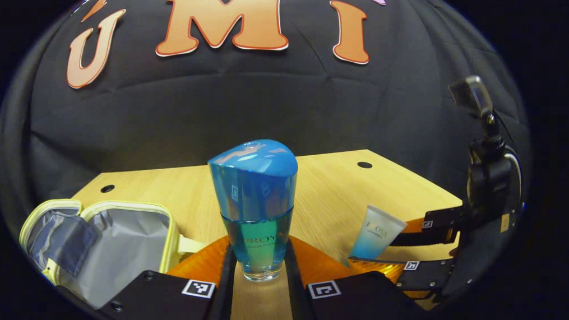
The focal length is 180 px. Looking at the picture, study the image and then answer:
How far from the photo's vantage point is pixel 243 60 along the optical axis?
1.313 ft

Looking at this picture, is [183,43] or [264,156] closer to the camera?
[264,156]

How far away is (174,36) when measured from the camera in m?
0.29

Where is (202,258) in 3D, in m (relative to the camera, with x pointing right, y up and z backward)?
(-0.052, -0.076, -0.092)

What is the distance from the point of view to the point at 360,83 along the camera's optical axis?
1.786ft

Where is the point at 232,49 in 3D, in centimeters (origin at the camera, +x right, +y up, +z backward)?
(-12.8, 33.6, -37.3)

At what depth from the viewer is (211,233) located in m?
0.28

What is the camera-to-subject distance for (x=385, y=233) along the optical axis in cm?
15.5

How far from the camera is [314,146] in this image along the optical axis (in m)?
0.63

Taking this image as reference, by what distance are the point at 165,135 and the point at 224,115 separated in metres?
0.20

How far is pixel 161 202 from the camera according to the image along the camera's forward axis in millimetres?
340

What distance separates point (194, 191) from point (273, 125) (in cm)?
31.9

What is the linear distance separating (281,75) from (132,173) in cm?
60.7

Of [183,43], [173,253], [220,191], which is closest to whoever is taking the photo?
[220,191]

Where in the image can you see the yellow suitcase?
(100, 239)

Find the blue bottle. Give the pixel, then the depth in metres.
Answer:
(254, 205), 0.078 metres

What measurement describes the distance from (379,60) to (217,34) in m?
0.58

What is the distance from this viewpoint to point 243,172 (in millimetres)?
71

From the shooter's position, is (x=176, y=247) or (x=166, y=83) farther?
(x=166, y=83)
